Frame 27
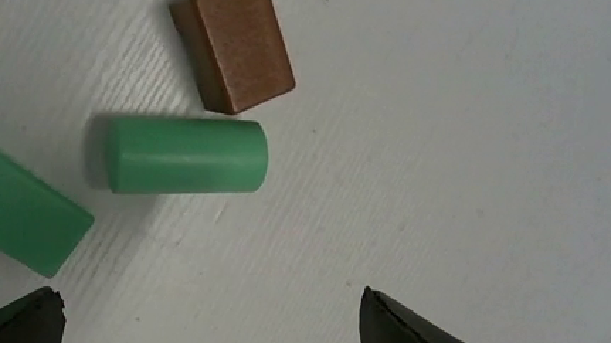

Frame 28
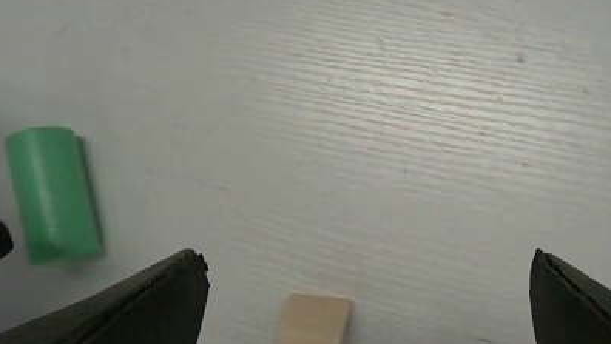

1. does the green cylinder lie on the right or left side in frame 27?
left
